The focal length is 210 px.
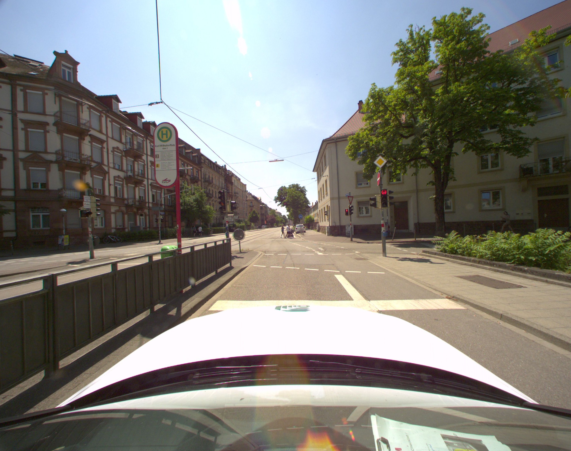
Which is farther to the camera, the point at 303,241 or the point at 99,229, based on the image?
the point at 99,229

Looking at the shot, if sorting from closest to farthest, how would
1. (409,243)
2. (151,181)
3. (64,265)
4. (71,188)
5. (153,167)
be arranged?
1. (153,167)
2. (64,265)
3. (409,243)
4. (71,188)
5. (151,181)

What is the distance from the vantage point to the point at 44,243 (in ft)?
67.0

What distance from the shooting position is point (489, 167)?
17.0 metres

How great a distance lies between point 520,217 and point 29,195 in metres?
41.8

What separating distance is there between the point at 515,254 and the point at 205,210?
1481 inches

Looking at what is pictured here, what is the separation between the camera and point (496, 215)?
16670 millimetres

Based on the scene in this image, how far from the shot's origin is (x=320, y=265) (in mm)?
8151

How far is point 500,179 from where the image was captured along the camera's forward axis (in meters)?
16.5

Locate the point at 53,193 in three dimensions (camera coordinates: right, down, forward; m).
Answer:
(-22.83, -2.93, 20.70)

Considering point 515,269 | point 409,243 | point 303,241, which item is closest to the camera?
point 515,269

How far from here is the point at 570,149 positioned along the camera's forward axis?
14.1 metres

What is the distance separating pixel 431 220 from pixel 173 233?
3226cm

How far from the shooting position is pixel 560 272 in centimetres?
474

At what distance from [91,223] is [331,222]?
26.0 meters

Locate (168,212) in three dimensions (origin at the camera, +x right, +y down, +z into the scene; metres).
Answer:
(-21.28, -1.99, 37.48)

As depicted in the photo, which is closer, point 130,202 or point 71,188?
point 71,188

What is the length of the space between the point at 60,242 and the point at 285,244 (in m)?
19.8

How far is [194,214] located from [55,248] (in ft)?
56.9

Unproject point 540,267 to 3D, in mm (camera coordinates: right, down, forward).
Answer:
(6200, 1058, 5286)

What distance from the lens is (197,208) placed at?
117ft

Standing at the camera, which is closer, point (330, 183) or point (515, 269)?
point (515, 269)

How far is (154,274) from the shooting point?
3.59m
